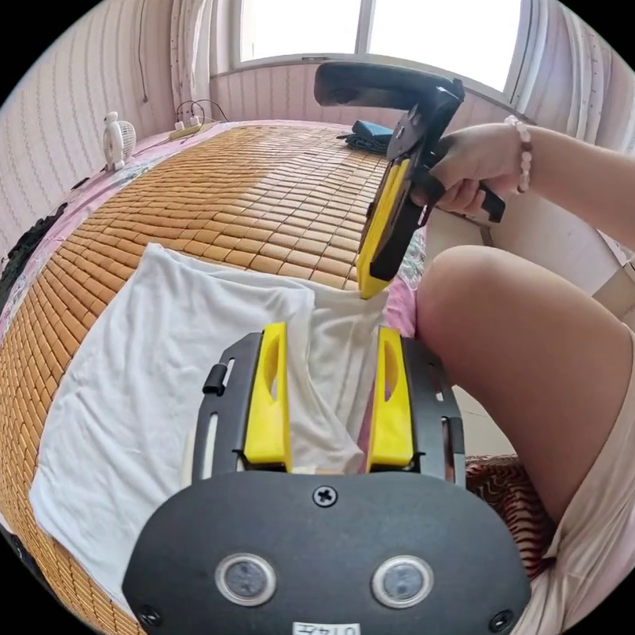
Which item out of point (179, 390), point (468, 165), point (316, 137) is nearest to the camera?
point (468, 165)

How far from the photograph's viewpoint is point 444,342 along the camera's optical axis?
227 millimetres

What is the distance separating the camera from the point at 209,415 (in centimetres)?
7.1

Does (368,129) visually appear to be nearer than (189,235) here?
No

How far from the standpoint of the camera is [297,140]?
639 millimetres

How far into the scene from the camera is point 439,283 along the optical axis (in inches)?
9.27

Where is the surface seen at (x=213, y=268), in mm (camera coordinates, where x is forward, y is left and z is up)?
(269, 136, 63)

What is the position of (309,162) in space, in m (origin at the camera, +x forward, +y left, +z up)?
(0.504, 0.027, 0.409)

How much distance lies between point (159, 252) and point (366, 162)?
54.5cm

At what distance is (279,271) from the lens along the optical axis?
0.277 m

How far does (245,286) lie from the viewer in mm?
251

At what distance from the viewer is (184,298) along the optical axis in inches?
9.72

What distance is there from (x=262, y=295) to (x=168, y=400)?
14.9cm

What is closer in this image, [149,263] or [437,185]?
[437,185]

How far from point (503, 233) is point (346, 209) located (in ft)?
5.421

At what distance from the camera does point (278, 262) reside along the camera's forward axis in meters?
0.286

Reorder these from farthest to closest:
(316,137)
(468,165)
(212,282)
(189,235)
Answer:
(316,137) > (189,235) > (212,282) > (468,165)

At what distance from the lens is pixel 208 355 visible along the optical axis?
0.208m

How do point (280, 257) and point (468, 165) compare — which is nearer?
point (468, 165)

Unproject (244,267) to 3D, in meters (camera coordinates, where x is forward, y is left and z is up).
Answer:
(0.284, 0.098, 0.067)

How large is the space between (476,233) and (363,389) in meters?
1.866

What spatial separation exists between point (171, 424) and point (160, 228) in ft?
1.198

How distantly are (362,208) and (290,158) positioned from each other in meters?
0.323
